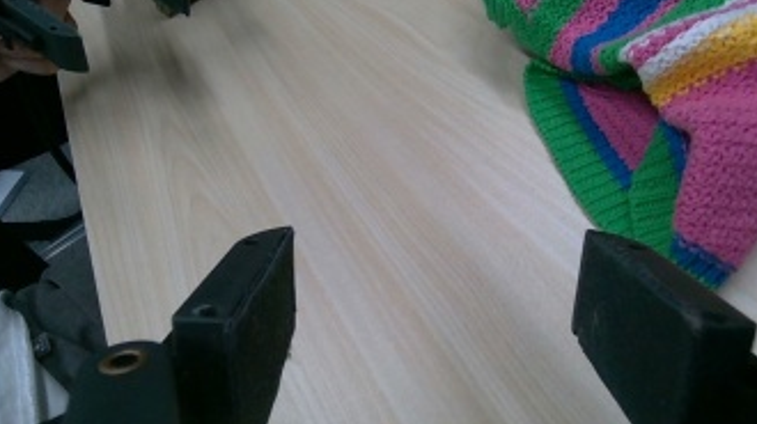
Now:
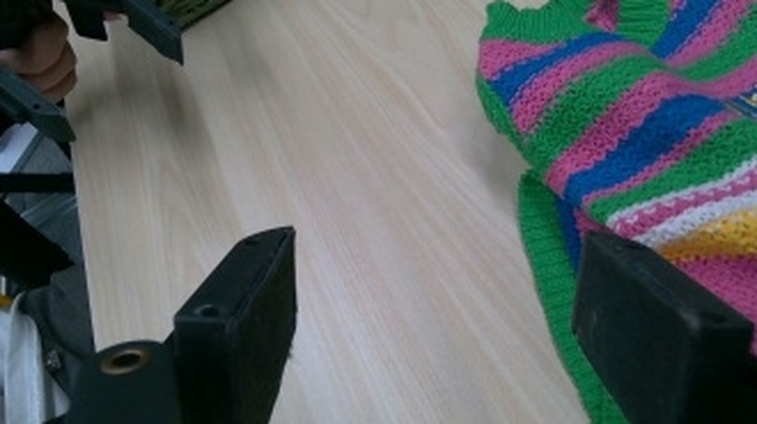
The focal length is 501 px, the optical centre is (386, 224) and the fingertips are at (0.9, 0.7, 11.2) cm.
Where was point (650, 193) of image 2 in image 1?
[657, 26]
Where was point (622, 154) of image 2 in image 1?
[624, 12]
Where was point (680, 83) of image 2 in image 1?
out of view
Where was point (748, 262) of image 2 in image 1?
out of view
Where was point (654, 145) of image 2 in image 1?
out of view
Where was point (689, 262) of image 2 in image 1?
[702, 86]
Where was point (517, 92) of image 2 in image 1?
out of view
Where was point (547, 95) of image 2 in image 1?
out of view
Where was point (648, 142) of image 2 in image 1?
out of view
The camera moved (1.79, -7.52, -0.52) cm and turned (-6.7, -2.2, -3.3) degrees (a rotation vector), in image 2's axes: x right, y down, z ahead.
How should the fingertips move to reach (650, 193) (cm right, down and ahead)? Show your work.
In image 1: (657, 26)
Lens distortion: small
Corrected for the turn = (657, 26) rotated by (6.7, 2.2, 3.3) degrees = (712, -33)
Parallax in y = -33 - 193 = -226 px
Pixels from centre = -33 - 224 = -257 px
Depth = (focal length * move down - pixels from centre * move ahead) / parallax = (501 * (-7.52) - (-257) * (-0.52)) / (-226) = (-3767.52 - 133.64) / (-226) = -3901.16 / (-226) = 17.3 cm
Right of the camera = (x - centre x) * depth / focal length = (650 - 386) * 17.3 / 501 = 9.1 cm
Down from the camera = (y - centre y) * depth / focal length = (193 - 224) * 17.3 / 501 = -1.1 cm
Offset = (right, down, depth) - fingertips = (9.1, -1.1, 17.3) - (0.9, 0.7, 11.2) = (8.2, -1.8, 6.1) cm
Between the fingers? no
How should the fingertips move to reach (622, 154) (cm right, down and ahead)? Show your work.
In image 1: (624, 12)
Lens distortion: small
Corrected for the turn = (624, 12) rotated by (6.7, 2.2, 3.3) degrees = (678, -50)
Parallax in y = -50 - 154 = -204 px
Pixels from centre = -50 - 224 = -274 px
Depth = (focal length * move down - pixels from centre * move ahead) / parallax = (501 * (-7.52) - (-274) * (-0.52)) / (-204) = (-3767.52 - 142.48) / (-204) = -3910 / (-204) = 19.2 cm
Right of the camera = (x - centre x) * depth / focal length = (622 - 386) * 19.2 / 501 = 9.0 cm
Down from the camera = (y - centre y) * depth / focal length = (154 - 224) * 19.2 / 501 = -2.7 cm
Offset = (right, down, depth) - fingertips = (9.0, -2.7, 19.2) - (0.9, 0.7, 11.2) = (8.1, -3.4, 8.0) cm
Between the fingers? no
